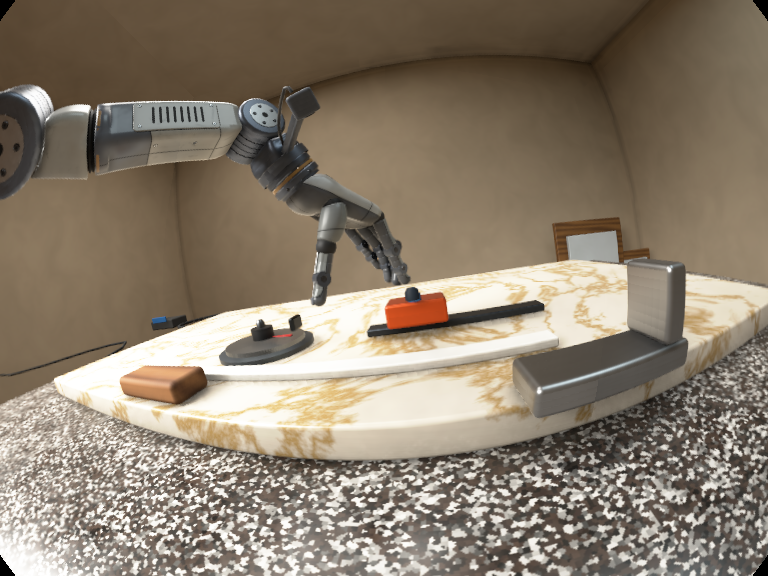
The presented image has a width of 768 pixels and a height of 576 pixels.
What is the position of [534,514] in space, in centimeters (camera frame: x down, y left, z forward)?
(13.7, -9.1, 11.4)

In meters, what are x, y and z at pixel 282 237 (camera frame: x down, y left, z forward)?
(-0.473, 0.951, 2.498)

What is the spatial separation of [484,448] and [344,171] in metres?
2.485

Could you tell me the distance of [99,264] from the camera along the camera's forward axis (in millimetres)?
1564

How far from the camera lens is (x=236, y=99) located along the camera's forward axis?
2.124 m

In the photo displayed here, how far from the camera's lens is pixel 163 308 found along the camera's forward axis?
2.329 m

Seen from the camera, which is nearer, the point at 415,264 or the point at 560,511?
the point at 560,511

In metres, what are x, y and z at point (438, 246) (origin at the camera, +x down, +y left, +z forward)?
(-0.351, -0.461, 2.337)

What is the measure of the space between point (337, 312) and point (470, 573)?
639 millimetres

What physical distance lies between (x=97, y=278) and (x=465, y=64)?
12.802 ft

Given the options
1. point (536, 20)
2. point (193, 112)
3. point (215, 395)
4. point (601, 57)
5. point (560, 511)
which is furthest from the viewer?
point (601, 57)

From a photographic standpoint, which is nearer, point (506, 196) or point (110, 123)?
point (110, 123)

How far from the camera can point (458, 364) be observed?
27.3 centimetres

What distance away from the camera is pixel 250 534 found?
0.123m

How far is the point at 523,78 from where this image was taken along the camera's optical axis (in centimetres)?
198.3

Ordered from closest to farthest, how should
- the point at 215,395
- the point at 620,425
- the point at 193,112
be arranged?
the point at 620,425
the point at 193,112
the point at 215,395

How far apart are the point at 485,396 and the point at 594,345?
103mm

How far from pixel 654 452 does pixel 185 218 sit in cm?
364.7

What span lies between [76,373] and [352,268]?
2.176 metres

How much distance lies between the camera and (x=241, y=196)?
8.188 feet

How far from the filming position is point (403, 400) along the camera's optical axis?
0.226 m

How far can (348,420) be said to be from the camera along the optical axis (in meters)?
0.207

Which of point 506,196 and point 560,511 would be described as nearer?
point 560,511
